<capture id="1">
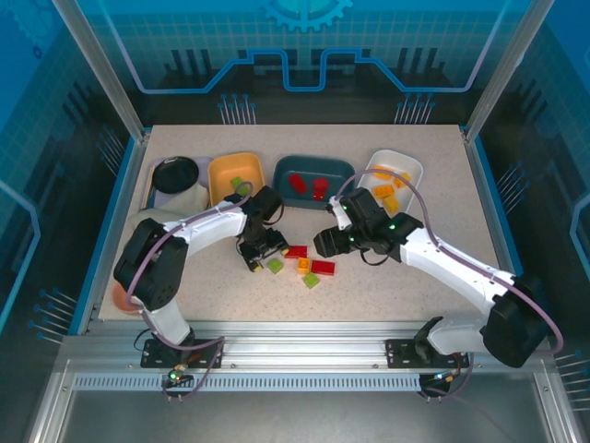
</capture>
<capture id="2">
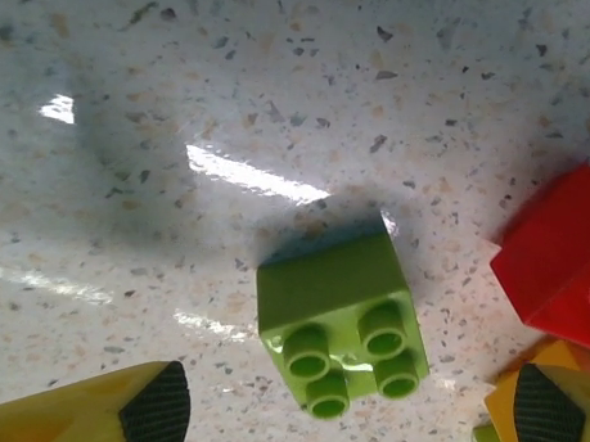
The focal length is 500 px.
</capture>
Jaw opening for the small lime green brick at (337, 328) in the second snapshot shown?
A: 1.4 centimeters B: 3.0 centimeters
B: 3.0 centimeters
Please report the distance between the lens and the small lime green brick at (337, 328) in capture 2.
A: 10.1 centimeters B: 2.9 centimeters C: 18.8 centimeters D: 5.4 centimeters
A: 10.1 centimeters
